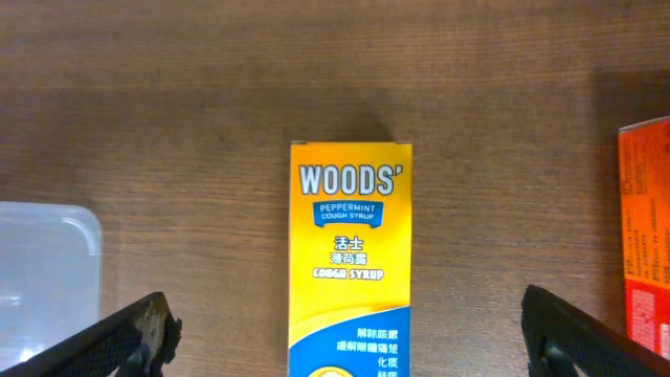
<question>What three-part shift, in the hand's frame, reaches the orange box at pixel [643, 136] in m?</question>
<answer>Estimate: 0.151 m to the right, 0.026 m up and 0.088 m forward.</answer>
